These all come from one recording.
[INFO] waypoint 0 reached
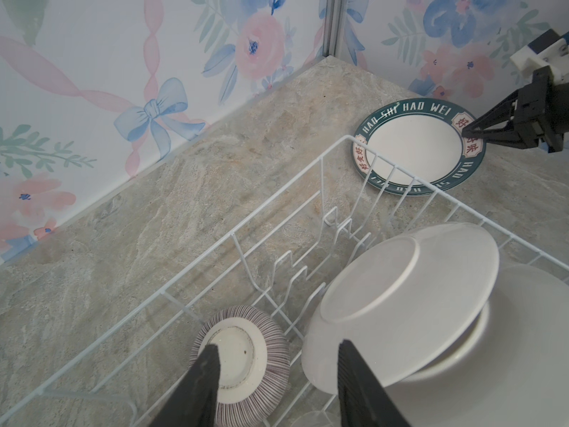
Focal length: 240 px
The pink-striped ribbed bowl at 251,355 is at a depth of 23 centimetres.
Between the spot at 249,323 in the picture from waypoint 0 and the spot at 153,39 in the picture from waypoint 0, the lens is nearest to the spot at 249,323 in the picture from waypoint 0.
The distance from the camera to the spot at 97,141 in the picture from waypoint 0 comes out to 40 centimetres.
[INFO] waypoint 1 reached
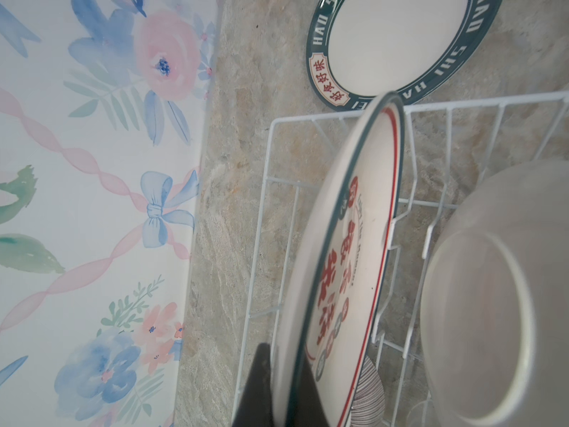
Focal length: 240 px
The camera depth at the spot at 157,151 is 46 centimetres.
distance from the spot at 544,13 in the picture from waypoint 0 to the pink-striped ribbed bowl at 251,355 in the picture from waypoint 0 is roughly 65 centimetres
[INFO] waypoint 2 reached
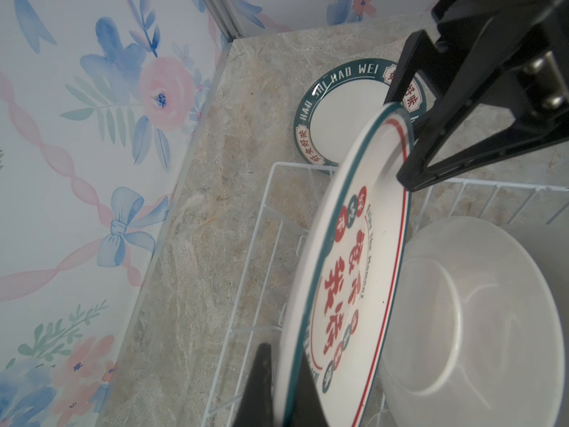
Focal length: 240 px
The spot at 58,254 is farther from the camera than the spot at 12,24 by 7 centimetres.
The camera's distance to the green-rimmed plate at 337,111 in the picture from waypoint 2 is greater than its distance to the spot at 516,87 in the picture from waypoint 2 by 31 centimetres.
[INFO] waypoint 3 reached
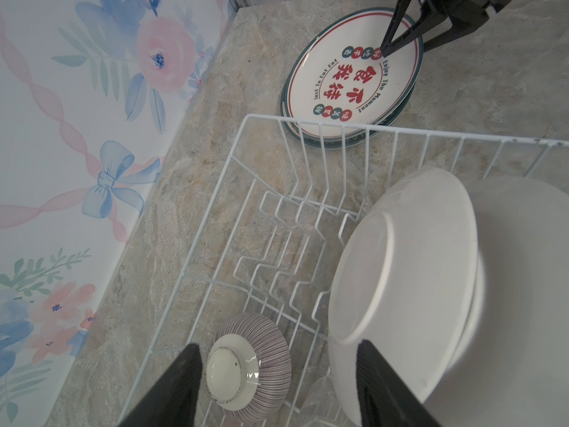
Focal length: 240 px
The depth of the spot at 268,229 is 38 centimetres.
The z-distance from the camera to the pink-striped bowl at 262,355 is 26 centimetres.
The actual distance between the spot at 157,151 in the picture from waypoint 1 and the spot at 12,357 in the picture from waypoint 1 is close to 37 centimetres.
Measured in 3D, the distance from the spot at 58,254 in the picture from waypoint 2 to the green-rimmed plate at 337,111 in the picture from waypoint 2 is 51 centimetres.
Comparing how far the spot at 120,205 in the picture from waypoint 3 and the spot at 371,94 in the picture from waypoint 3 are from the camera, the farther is the spot at 120,205 in the picture from waypoint 3.
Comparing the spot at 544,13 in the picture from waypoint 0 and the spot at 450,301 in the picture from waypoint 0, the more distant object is the spot at 544,13 in the picture from waypoint 0.
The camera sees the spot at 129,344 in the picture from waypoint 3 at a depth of 41 centimetres.
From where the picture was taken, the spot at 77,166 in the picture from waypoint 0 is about 39 centimetres away.
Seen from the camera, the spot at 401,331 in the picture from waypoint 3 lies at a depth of 14 centimetres.
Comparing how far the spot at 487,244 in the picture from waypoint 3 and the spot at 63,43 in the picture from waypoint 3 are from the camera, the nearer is the spot at 487,244 in the picture from waypoint 3.
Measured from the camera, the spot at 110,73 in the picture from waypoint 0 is 36 centimetres away.
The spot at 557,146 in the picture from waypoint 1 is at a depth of 22 centimetres.
